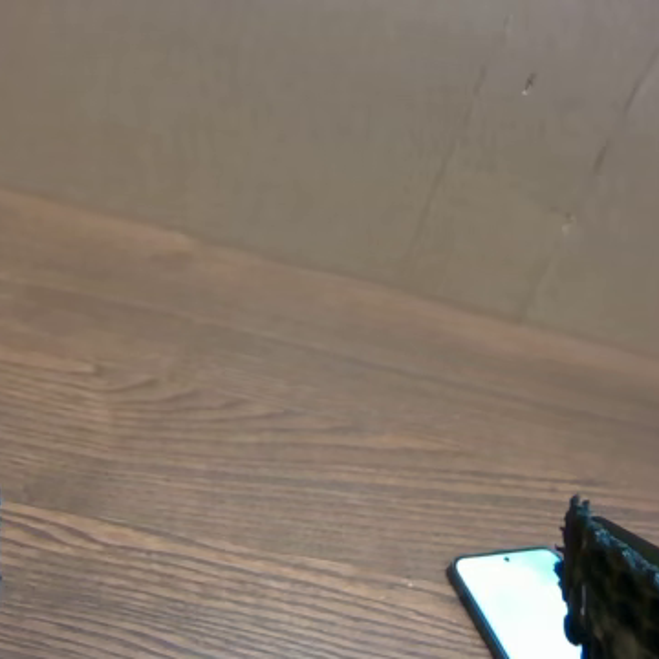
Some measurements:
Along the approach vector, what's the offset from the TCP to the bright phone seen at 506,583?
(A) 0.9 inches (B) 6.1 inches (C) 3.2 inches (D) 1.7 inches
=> (B) 6.1 inches
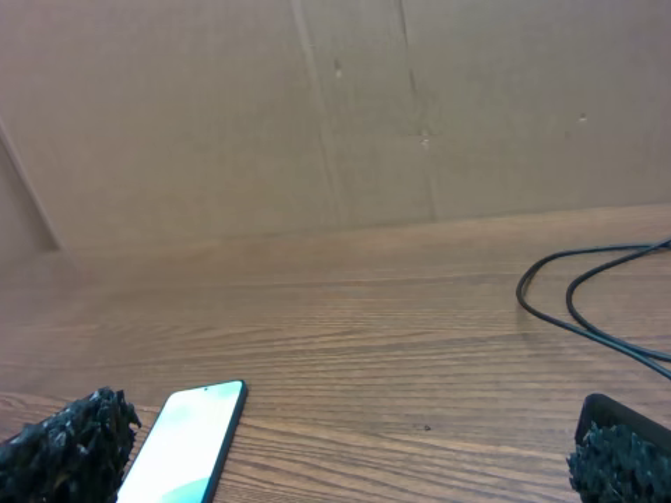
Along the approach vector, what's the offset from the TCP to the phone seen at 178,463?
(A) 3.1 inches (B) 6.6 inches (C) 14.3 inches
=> (B) 6.6 inches
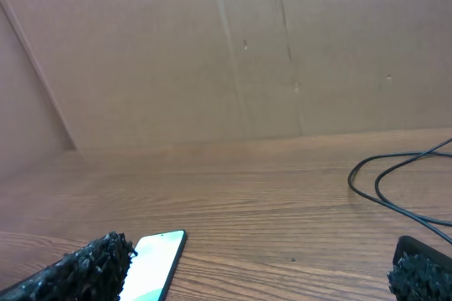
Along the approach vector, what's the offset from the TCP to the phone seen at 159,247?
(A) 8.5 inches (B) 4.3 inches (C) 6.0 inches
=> (A) 8.5 inches
